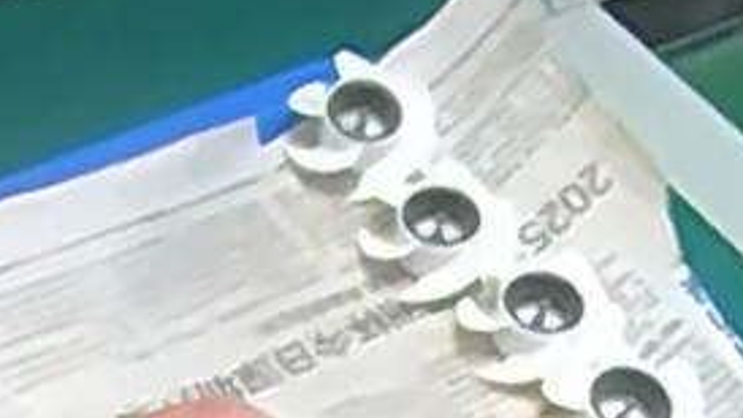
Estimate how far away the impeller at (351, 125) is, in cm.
52.2
